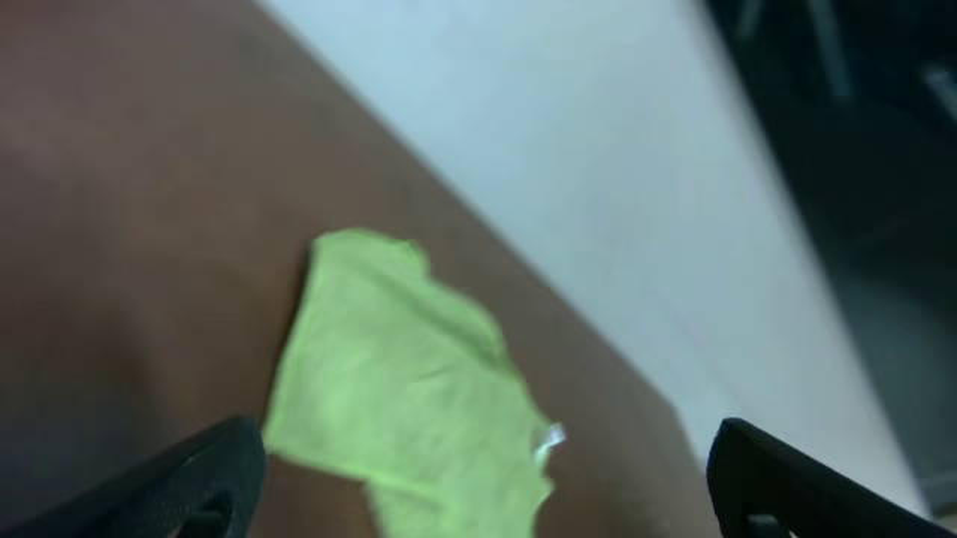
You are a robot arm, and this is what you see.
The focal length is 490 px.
- How far must I push the gripper forward so the fingertips line up with the cloth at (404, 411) in millimeters? Tell me briefly.
- About 204 mm.
- can u tell if the cloth is left or right of gripper
Tell me briefly.
- Left, that's it.
